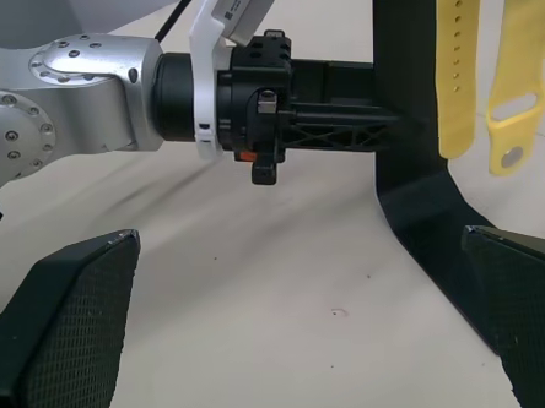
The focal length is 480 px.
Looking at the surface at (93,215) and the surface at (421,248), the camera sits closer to the surface at (421,248).
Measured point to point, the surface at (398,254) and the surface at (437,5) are 145mm apart.
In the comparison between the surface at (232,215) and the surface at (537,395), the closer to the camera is the surface at (537,395).
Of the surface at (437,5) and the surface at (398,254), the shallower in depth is the surface at (437,5).
